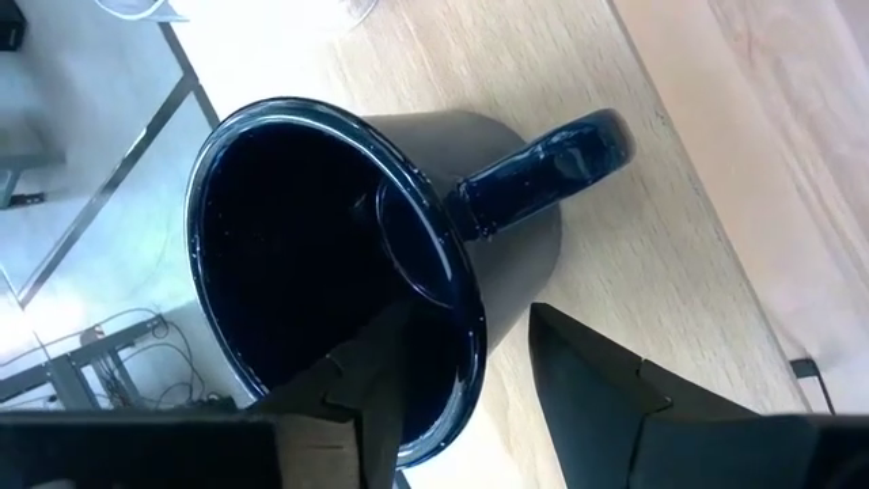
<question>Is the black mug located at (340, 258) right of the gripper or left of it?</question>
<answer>left</answer>
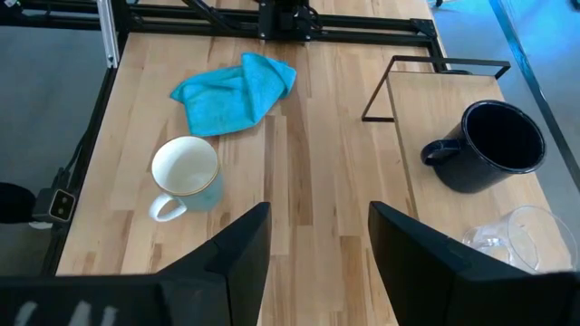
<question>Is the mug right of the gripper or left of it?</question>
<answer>right</answer>
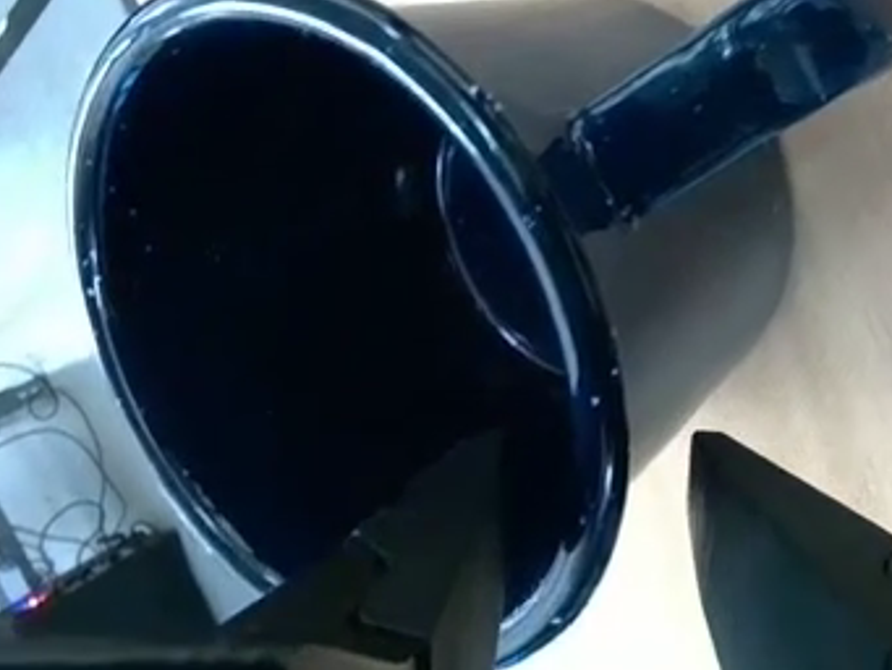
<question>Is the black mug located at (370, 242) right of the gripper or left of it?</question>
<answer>left</answer>
